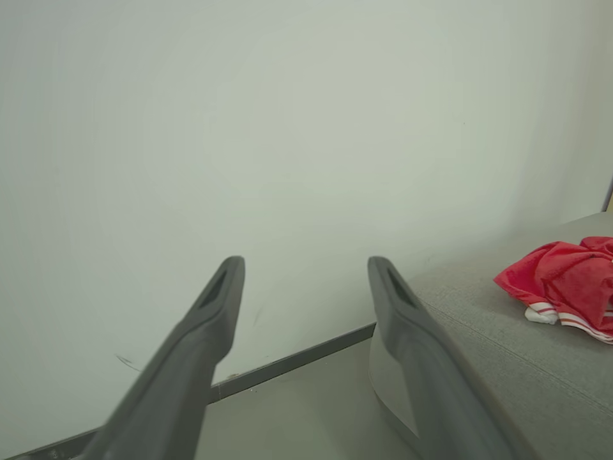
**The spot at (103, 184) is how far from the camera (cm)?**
47.8 cm.

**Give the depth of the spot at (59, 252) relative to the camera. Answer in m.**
0.472 m.

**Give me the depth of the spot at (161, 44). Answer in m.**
0.461 m.

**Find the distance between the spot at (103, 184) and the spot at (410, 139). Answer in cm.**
63.7 cm.

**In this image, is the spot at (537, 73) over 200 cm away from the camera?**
No.

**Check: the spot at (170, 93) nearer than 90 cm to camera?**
Yes.

